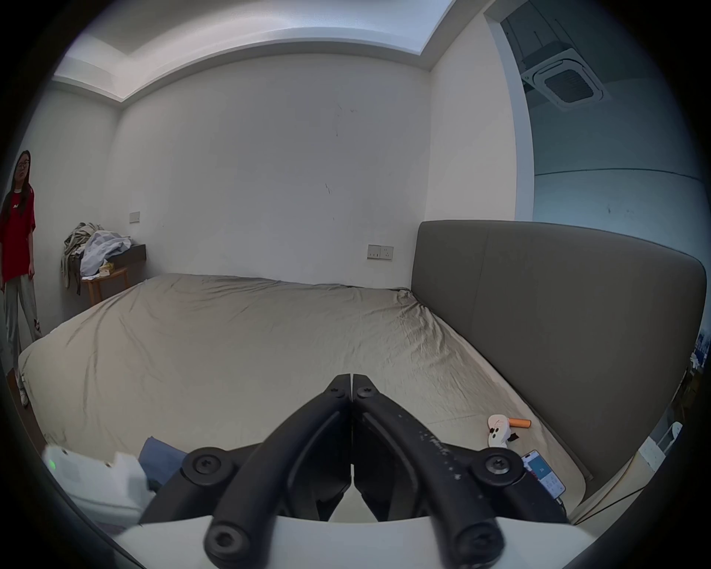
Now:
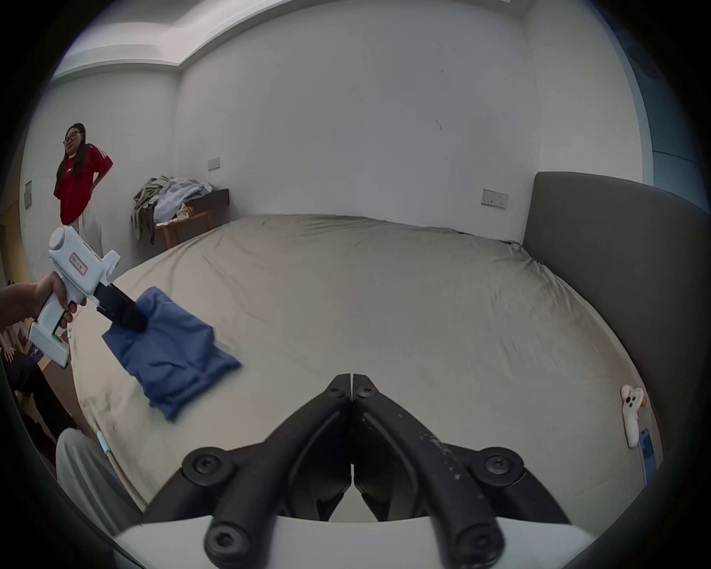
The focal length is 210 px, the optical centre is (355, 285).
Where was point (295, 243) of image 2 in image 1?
[193, 309]
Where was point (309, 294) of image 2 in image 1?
[193, 359]
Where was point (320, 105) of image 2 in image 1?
[226, 169]
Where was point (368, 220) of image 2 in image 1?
[264, 281]
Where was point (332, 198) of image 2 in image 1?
[233, 260]
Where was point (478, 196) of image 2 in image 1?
[364, 251]
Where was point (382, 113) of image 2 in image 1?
[278, 179]
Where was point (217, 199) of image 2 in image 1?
[135, 255]
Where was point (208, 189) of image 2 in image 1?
[127, 245]
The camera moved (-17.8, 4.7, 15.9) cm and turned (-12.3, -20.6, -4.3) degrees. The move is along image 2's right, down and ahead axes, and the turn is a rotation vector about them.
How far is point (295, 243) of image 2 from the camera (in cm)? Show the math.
Same point in image 1: (193, 309)
Lens distortion: too large to triangulate
Estimated depth ≈ 84.6 cm
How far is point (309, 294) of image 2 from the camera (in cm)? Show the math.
Same point in image 1: (193, 359)
Lens distortion: too large to triangulate
Estimated depth ≈ 50.4 cm
